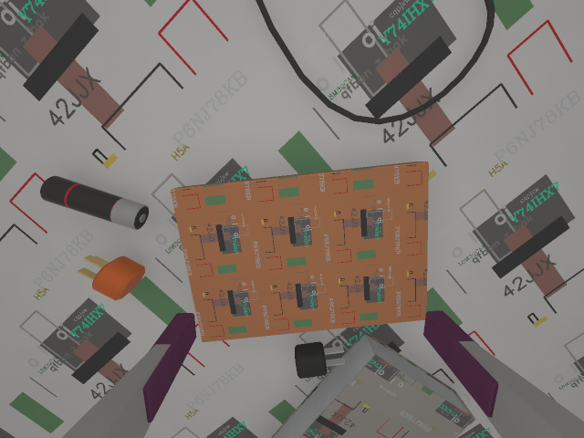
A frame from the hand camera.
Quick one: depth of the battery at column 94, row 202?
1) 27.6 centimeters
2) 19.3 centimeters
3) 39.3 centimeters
2
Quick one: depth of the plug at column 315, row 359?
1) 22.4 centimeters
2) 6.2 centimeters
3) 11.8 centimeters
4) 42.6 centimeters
1
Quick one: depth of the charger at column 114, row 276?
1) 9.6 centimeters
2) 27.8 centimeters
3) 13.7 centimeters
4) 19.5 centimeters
4
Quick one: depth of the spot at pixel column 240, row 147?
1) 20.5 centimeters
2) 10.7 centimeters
1
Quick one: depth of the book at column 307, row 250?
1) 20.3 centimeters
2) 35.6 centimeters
1
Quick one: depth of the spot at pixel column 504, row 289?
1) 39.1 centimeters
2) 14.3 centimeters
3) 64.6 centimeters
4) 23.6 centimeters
4
